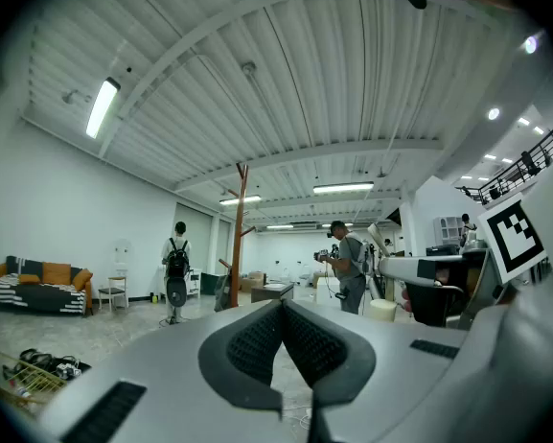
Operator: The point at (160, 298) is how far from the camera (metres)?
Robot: 3.1 metres
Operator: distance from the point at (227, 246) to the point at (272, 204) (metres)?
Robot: 3.2 metres
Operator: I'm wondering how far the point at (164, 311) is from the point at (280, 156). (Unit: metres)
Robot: 4.1 metres
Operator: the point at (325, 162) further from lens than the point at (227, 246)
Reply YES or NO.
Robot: NO
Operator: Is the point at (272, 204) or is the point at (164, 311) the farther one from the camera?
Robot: the point at (272, 204)
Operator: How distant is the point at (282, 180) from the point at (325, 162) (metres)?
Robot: 1.2 metres
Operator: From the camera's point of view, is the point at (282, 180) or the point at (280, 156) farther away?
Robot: the point at (282, 180)
